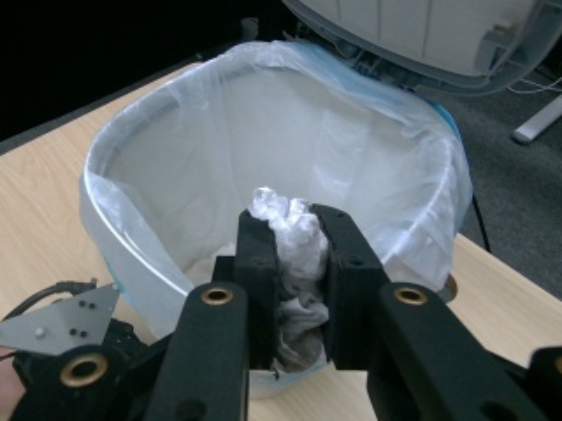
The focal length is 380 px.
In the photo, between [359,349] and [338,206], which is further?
[338,206]

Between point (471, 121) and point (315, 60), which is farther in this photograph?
point (471, 121)

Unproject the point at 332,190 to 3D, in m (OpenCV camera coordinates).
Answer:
(0.047, -0.018, 0.351)

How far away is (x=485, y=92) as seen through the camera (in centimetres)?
22.4

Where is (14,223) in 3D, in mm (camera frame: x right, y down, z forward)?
(-341, 17, 467)

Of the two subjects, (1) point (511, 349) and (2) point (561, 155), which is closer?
(1) point (511, 349)

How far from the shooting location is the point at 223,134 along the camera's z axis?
317 millimetres

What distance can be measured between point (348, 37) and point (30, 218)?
0.44 meters

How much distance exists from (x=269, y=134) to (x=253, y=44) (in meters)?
0.08

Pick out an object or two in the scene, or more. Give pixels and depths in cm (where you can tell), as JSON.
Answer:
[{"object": "crumpled white paper wad", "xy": [290, 230], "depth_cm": 9.3}, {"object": "clear bag liner", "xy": [264, 132]}]

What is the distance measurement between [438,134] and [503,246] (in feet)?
3.99

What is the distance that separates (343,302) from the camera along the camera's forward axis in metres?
0.08

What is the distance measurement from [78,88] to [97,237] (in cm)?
109.3

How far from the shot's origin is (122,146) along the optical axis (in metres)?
0.24

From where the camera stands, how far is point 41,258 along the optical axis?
0.44 meters

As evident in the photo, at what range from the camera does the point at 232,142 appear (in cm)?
33.3

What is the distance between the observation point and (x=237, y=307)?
6.9cm

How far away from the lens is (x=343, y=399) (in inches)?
14.65
